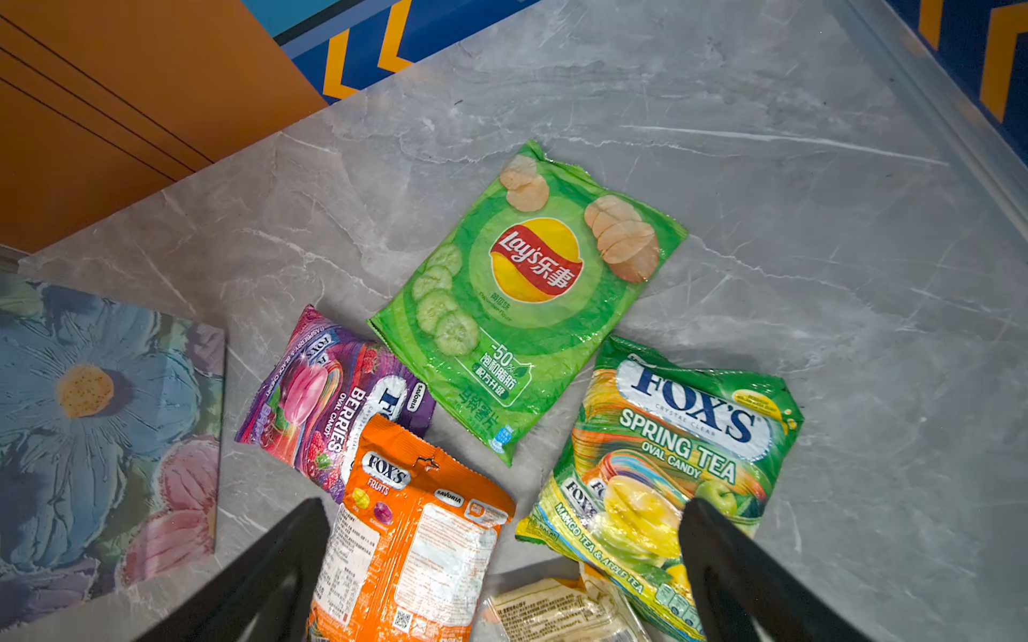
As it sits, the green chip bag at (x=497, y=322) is 30 millimeters tall.
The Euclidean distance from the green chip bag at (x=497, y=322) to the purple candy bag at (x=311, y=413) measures 177 millimeters.
